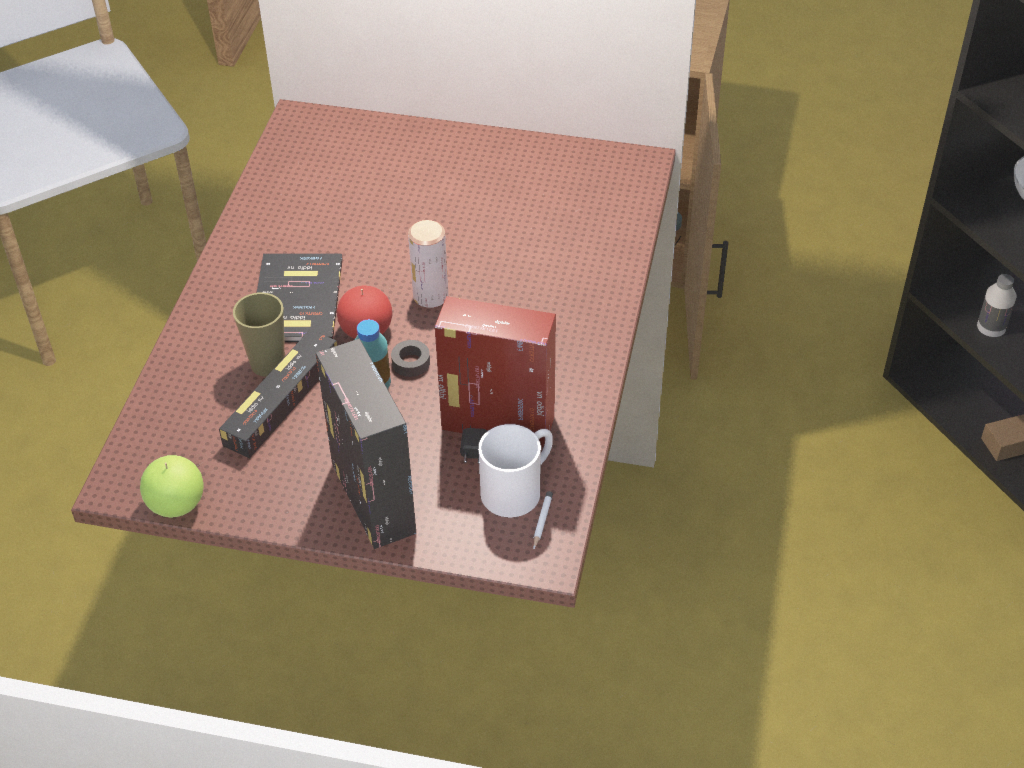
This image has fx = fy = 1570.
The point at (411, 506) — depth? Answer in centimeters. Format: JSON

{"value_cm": 201}

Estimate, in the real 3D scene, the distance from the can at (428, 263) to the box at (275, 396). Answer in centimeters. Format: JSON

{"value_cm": 30}

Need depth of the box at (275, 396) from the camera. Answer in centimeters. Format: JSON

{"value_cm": 217}

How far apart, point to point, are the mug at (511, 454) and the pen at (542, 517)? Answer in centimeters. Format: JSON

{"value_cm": 10}

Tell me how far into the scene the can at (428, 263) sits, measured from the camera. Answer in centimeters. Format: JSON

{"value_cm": 227}

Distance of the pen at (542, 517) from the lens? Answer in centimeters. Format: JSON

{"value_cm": 206}

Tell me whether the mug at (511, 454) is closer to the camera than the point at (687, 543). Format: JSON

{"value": true}

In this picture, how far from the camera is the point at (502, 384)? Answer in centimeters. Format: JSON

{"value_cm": 208}

